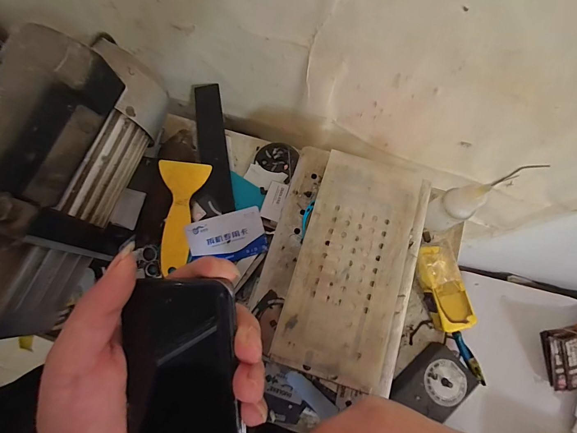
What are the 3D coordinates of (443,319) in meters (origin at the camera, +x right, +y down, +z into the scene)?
(0.163, 0.108, 0.338)

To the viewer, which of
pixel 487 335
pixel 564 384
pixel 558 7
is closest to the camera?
pixel 558 7

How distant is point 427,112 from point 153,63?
1.195 feet

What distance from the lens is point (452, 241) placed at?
38.5 centimetres

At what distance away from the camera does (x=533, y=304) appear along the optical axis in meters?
0.797

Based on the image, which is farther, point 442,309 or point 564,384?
point 564,384

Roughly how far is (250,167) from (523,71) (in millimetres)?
288

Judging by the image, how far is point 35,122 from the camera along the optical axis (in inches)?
9.75

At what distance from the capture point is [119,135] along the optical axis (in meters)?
0.312

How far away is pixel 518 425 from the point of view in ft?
2.383

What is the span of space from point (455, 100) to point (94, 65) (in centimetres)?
34.4

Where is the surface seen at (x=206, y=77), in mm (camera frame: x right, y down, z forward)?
(-112, -189, 439)

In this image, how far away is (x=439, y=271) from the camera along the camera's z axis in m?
0.346

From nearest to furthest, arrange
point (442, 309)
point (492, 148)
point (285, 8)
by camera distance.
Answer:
1. point (285, 8)
2. point (442, 309)
3. point (492, 148)

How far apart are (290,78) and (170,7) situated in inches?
5.83

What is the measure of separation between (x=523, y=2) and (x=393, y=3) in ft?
0.305

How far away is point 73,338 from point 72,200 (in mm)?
171

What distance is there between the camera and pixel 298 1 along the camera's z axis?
292 millimetres

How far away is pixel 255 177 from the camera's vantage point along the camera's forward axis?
0.396 m

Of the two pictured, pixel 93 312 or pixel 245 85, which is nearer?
pixel 93 312

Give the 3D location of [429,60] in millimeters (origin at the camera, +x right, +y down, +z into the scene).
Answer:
(135, -150, 309)

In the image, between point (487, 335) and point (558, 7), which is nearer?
point (558, 7)

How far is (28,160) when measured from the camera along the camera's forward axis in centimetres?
25.0
